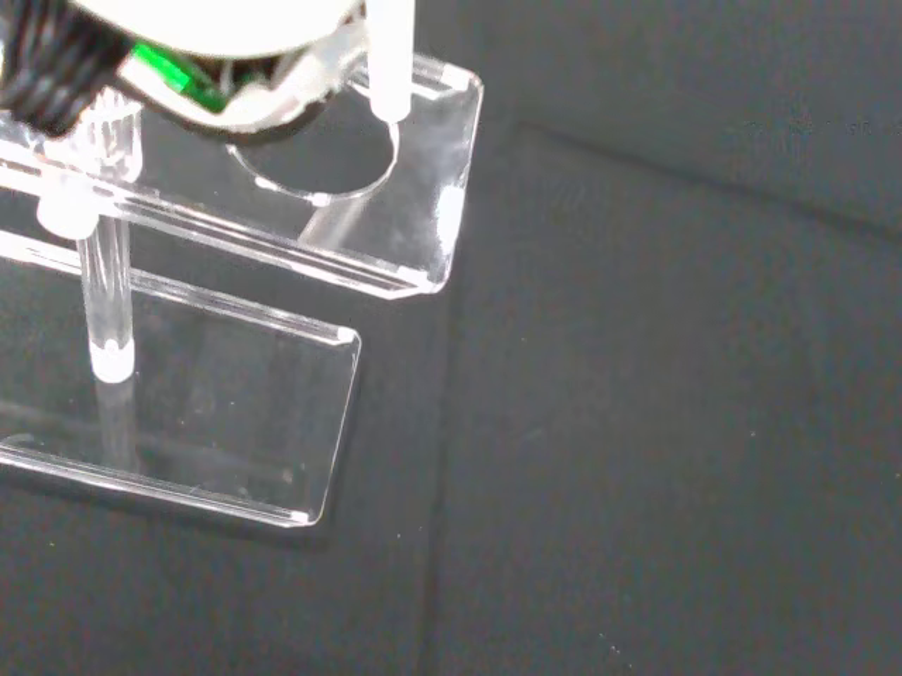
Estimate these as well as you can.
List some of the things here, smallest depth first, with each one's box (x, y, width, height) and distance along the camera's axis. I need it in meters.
1. clear test tube: [78, 217, 57, 166], 0.281 m
2. clear acrylic rack: [0, 56, 483, 472], 0.377 m

